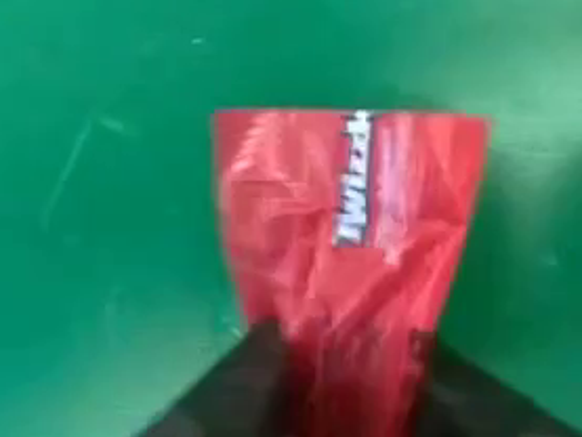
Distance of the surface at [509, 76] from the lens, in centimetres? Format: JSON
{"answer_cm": 9.2}
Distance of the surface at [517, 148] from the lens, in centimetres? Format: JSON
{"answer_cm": 9.4}
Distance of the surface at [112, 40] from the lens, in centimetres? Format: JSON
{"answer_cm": 9.3}
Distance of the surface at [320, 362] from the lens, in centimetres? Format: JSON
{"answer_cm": 8.7}
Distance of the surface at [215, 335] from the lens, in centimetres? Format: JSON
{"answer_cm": 10.3}
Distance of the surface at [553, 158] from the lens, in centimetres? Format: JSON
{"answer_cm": 9.4}
